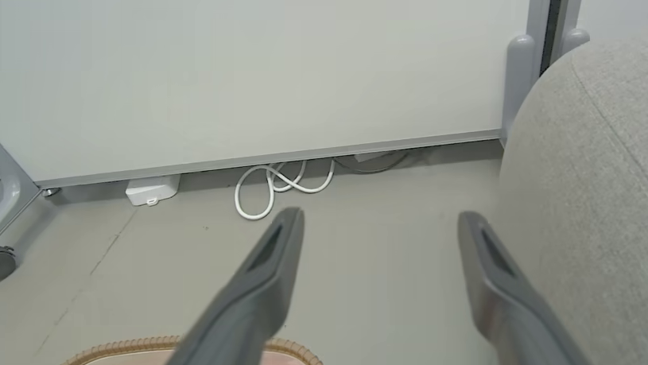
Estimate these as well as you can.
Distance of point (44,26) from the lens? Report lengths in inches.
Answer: About 25.0 in.
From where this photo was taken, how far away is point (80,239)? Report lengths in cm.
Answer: 80.6 cm, roughly.
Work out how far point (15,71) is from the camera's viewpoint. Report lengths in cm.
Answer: Approximately 69.3 cm.
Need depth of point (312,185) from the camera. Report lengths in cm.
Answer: About 77.3 cm.
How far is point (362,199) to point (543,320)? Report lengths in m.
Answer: About 0.648 m, straight-line.
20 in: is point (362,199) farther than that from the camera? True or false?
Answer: true
